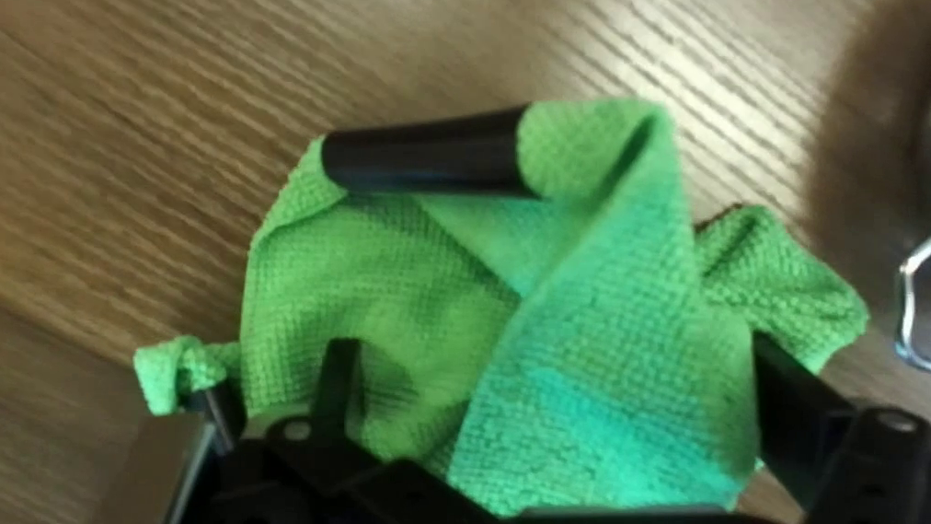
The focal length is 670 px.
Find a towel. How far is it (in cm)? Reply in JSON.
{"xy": [553, 318], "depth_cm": 13.4}
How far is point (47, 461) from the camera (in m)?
0.17
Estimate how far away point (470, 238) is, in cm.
14.6
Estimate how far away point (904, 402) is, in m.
0.17
